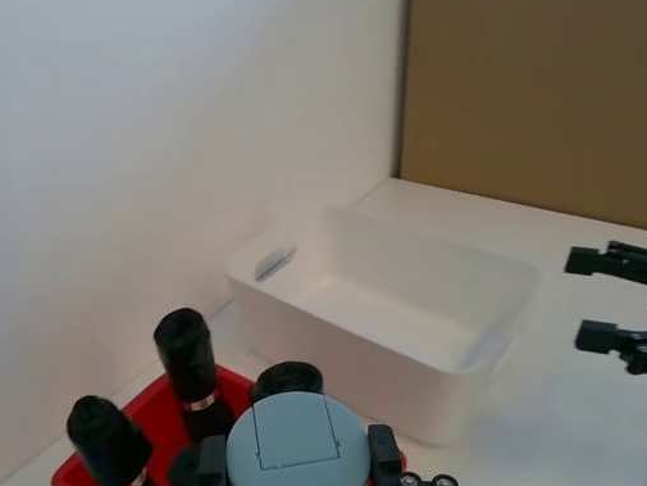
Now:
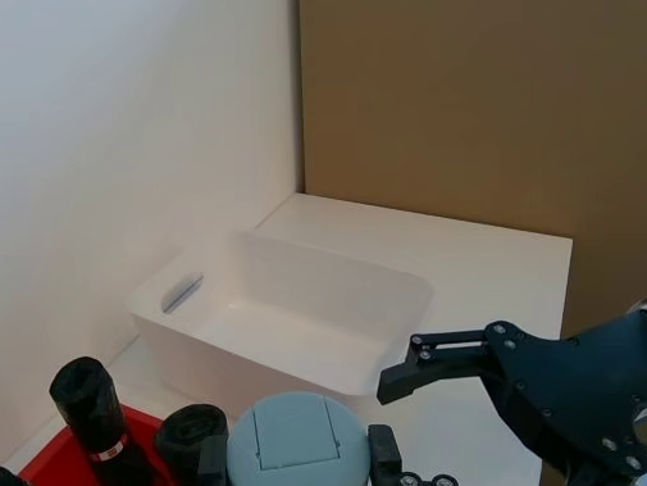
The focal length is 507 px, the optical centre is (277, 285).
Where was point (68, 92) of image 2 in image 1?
[186, 58]
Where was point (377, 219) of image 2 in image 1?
[477, 208]
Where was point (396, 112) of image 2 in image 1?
[508, 95]
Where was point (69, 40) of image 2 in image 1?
[191, 6]
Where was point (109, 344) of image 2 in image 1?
[201, 308]
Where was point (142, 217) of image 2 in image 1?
[243, 186]
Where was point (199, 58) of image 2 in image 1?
[309, 32]
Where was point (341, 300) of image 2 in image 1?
[437, 284]
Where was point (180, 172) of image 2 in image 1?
[281, 145]
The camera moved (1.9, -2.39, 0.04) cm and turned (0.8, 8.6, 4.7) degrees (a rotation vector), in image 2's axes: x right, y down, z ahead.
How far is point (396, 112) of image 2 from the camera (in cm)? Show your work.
Match in image 1: (508, 95)
Lens distortion: small
With the camera's turn undone = (508, 95) rotated by (-0.8, -8.6, -4.7) degrees = (406, 98)
Disparity in y = 98 - 112 = -14 px
Pixels from centre = 98 - 285 = -187 px
Depth = (focal length × move down - pixels from centre × move ahead) / disparity = (507 × (-2.39) - (-187) × 0.04) / (-14) = (-1211.73 - (-7.48)) / (-14) = -1204.25 / (-14) = 86.0 cm
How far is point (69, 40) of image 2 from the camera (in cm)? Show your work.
Match in image 1: (191, 6)
Lens distortion: small
With the camera's turn undone = (191, 6) rotated by (-0.8, -8.6, -4.7) degrees = (88, 15)
Disparity in y = 15 - 40 = -25 px
Pixels from centre = 15 - 285 = -270 px
Depth = (focal length × move down - pixels from centre × move ahead) / disparity = (507 × (-2.39) - (-270) × 0.04) / (-25) = (-1211.73 - (-10.8)) / (-25) = -1200.93 / (-25) = 48.0 cm
